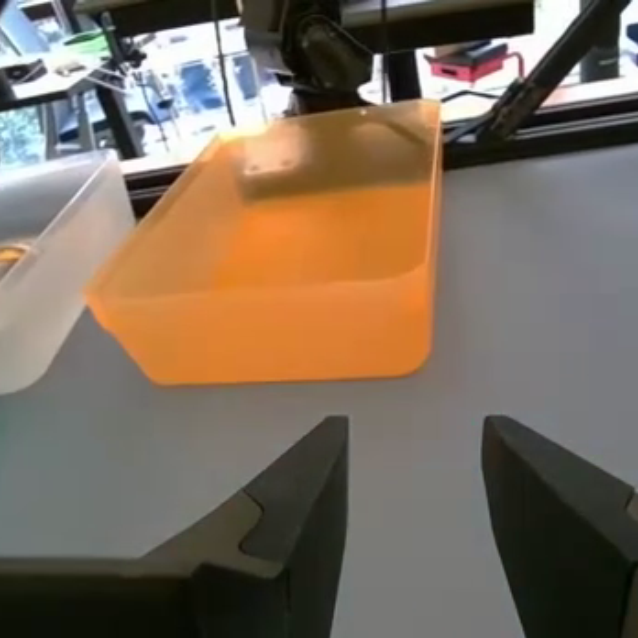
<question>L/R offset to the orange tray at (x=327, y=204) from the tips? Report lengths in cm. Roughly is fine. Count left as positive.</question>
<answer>+4</answer>
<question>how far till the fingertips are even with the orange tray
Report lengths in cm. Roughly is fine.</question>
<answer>40</answer>
